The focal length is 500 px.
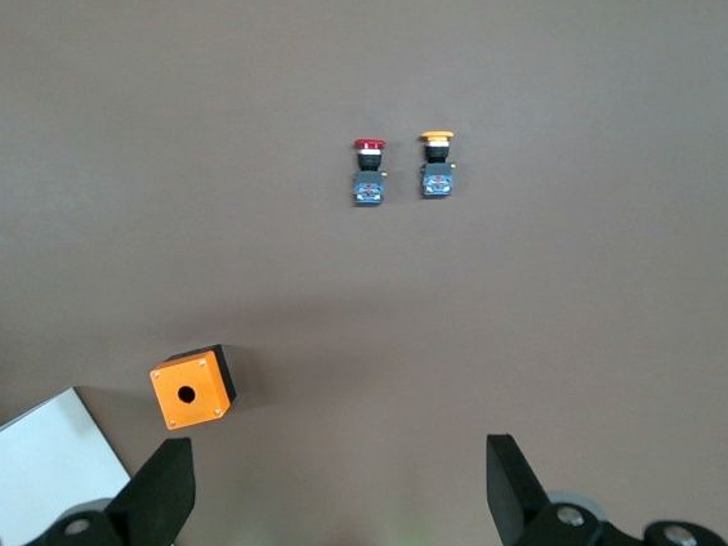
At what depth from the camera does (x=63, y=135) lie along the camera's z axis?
0.63 meters

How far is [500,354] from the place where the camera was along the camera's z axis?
65.9cm

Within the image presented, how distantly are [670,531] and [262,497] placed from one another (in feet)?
2.24

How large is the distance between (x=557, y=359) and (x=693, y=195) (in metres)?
0.27

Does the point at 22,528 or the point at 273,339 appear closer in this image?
the point at 22,528

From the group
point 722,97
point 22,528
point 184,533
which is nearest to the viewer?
point 22,528

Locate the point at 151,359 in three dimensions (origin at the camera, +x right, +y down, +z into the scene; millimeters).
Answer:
(-283, 116, 670)

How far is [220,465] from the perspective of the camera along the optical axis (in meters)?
0.69

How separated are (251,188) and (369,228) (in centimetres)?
15.7

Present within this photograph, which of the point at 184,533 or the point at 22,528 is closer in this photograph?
the point at 22,528

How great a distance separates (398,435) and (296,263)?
271mm

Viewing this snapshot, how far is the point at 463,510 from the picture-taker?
27.27 inches

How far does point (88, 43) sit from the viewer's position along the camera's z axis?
61.3 cm

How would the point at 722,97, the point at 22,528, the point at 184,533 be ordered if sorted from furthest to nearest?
the point at 184,533
the point at 722,97
the point at 22,528

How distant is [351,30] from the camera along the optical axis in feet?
1.97

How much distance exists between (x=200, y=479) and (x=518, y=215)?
0.56 meters

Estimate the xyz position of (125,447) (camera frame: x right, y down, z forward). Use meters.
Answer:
(-0.326, 0.239, 0.688)

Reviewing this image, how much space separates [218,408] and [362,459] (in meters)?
0.21

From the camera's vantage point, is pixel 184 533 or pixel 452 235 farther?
pixel 184 533

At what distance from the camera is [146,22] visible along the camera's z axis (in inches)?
23.90

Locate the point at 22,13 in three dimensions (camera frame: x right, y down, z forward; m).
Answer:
(-0.420, -0.320, 0.609)

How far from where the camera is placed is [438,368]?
664 mm

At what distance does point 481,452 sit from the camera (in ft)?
2.23
